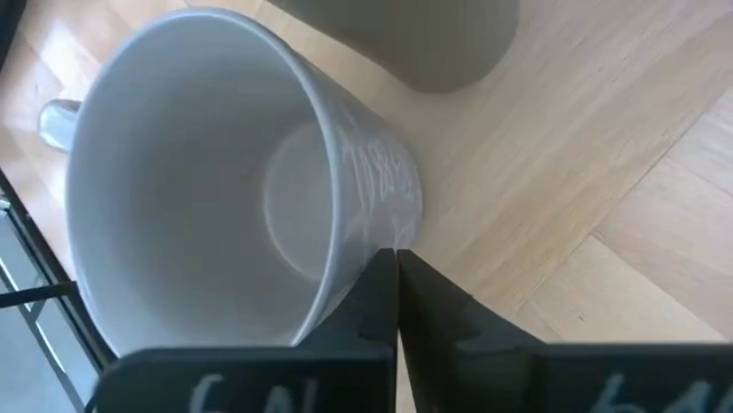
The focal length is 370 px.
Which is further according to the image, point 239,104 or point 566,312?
point 566,312

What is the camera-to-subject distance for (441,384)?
0.07m

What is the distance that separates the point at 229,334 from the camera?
13.9 centimetres

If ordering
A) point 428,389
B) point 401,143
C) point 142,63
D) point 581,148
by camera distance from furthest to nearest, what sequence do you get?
point 401,143 → point 581,148 → point 142,63 → point 428,389

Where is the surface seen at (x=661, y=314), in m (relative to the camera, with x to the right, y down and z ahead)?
(0.130, 0.048, 0.164)

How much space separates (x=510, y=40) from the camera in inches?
5.85

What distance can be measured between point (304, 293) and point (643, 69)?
159mm

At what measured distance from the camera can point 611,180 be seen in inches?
5.38

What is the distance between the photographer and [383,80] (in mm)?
174

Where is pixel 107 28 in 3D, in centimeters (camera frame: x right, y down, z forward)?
(-23.2, -15.9, 32.9)

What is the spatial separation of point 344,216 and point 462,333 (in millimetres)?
38

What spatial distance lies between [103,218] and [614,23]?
0.646 feet

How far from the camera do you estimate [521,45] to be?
149 millimetres

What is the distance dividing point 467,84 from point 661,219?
0.345 ft

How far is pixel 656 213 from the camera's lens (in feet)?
0.54

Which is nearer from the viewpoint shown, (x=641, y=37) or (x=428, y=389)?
(x=428, y=389)

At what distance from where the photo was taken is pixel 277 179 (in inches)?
7.29

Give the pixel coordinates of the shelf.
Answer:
(37, 310)
